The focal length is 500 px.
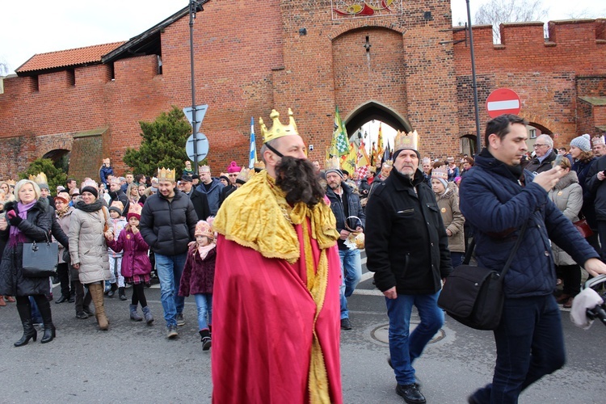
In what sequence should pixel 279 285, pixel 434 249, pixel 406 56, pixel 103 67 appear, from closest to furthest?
pixel 279 285
pixel 434 249
pixel 406 56
pixel 103 67

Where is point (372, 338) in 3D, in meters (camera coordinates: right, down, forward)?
(0.75, 1.48, 5.47)

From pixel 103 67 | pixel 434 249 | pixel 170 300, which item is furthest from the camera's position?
pixel 103 67

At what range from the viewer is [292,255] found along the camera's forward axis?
8.95 feet

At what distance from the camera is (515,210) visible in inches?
109

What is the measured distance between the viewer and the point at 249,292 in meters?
2.71

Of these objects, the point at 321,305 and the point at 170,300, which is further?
the point at 170,300

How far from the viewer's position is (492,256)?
2.94 m

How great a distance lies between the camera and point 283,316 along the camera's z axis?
8.69 ft

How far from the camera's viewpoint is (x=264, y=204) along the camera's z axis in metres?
2.85

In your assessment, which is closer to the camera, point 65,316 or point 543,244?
point 543,244

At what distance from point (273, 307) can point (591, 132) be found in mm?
18198

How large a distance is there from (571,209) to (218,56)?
16.5 meters

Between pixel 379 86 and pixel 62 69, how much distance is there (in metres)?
14.5

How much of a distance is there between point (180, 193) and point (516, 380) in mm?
4508

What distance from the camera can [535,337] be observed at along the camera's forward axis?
9.61 ft

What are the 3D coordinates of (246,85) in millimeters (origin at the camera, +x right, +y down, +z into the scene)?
(-2295, -4704, 20266)

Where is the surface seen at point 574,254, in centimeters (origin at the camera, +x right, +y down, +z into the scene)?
(163, 31, 303)

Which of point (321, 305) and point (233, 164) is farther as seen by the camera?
point (233, 164)

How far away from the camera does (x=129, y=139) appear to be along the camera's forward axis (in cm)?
2198

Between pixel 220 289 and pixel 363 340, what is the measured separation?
293 centimetres

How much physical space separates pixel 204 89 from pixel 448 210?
15972mm

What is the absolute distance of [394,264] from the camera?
3873 millimetres
